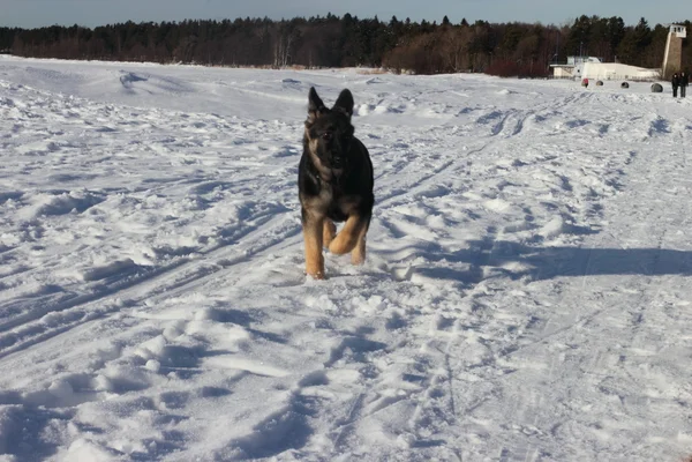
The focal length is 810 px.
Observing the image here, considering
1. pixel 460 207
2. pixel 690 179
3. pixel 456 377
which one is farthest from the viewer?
pixel 690 179

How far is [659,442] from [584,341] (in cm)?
136

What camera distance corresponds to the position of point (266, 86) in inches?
1029

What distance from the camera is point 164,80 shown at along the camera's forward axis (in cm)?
2536

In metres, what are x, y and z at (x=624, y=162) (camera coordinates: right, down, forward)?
(4.54, -1.12, 13.15)

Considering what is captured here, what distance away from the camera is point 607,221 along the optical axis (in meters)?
8.27

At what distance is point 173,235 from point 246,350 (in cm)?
299

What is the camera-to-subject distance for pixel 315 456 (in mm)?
3076

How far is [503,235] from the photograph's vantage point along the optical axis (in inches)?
296

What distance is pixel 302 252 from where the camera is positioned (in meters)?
6.63

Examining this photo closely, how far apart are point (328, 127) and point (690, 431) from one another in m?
3.20

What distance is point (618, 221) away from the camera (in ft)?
27.1

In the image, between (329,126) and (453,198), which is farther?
(453,198)

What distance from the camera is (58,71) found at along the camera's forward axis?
2591 centimetres

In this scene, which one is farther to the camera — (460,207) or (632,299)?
(460,207)

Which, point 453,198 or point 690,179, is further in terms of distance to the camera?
point 690,179

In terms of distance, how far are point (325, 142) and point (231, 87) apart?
2016cm

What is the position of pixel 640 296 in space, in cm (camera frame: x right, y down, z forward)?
(204, 45, 559)

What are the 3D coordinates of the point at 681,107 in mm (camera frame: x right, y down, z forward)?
(12973, -4756, 31250)

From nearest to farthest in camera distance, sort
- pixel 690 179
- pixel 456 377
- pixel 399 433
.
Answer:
pixel 399 433 → pixel 456 377 → pixel 690 179

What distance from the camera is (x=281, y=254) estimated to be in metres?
6.55

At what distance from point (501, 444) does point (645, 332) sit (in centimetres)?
192

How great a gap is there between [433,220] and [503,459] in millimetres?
5032
